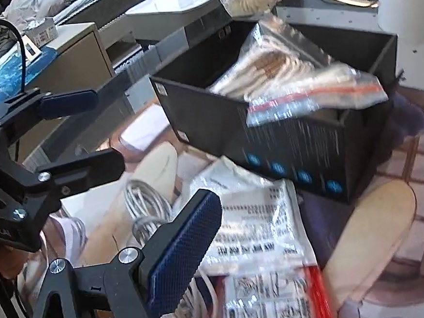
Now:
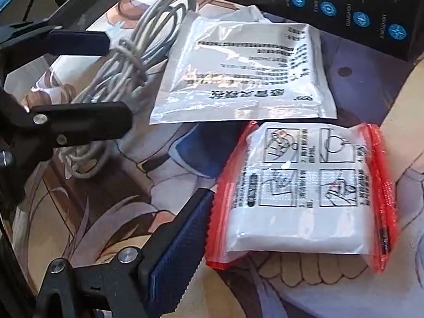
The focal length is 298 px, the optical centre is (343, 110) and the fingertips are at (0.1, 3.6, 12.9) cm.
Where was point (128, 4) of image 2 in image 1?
[117, 143]
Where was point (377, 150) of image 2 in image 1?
[316, 284]
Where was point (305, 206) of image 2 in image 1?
out of view
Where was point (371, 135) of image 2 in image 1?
[311, 274]
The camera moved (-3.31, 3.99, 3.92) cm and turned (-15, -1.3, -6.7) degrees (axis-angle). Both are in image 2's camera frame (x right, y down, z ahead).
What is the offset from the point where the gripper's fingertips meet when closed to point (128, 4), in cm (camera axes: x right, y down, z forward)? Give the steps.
Match in image 1: (117, 143)
Lens distortion: too large to triangulate
Estimated depth ≈ 21.1 cm
Right of the camera ≈ -20.2 cm
Down from the camera ≈ -10.0 cm
Offset = (right, down, depth) - fingertips = (-20.2, -10.0, 21.1) - (0.1, 3.6, 12.9) = (-20.3, -13.6, 8.2) cm
Is that point where the fingertips would close? no
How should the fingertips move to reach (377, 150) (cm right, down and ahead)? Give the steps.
Match in image 1: (316, 284)
Lens distortion: too large to triangulate
Estimated depth ≈ 11.7 cm
Right of the camera = (x - centre x) × depth / focal length = (377 - 343) × 11.7 / 298 = 1.3 cm
Down from the camera = (y - centre y) × depth / focal length = (150 - 110) × 11.7 / 298 = 1.6 cm
Offset = (right, down, depth) - fingertips = (1.3, 1.6, 11.7) - (0.1, 3.6, 12.9) = (1.2, -2.0, -1.2) cm
Is that point where the fingertips would close? no
